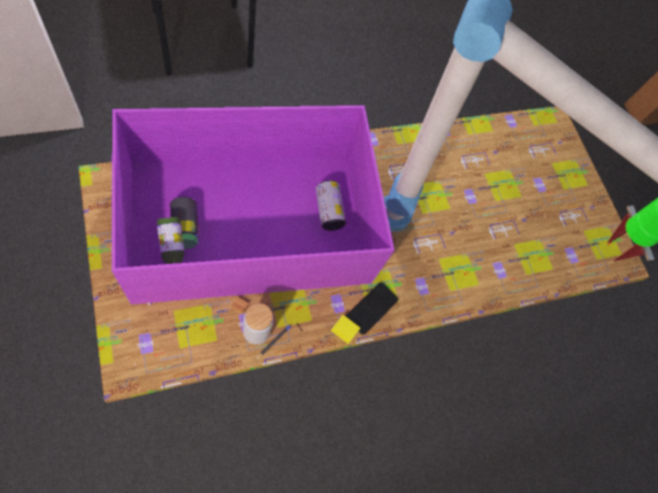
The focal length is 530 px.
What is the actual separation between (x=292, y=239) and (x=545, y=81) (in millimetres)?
732

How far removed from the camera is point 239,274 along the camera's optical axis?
1.192m

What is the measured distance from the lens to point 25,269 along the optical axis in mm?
1998

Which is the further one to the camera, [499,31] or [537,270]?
[537,270]

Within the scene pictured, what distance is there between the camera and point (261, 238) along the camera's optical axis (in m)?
1.393

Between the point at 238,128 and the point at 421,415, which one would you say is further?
the point at 421,415

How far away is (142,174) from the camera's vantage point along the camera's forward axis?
1412 mm

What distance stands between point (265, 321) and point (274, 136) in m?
0.512

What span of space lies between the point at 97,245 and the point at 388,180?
31.39 inches

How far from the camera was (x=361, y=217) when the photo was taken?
4.662 ft

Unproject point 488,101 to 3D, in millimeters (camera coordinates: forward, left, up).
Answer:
(2719, -807, 735)

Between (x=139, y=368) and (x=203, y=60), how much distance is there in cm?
176.1

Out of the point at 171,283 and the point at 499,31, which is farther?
the point at 171,283

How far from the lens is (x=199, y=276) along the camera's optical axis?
1.169 meters

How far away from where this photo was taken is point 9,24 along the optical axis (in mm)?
1744

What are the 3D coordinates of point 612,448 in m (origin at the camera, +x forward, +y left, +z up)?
(2.087, -1.117, -0.799)

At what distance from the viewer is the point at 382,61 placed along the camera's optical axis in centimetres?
271.2

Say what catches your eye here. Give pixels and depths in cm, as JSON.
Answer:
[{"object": "jar", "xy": [258, 323], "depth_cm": 116.4}, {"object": "can", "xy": [330, 206], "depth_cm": 139.1}, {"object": "block", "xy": [345, 329], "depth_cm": 130.1}]
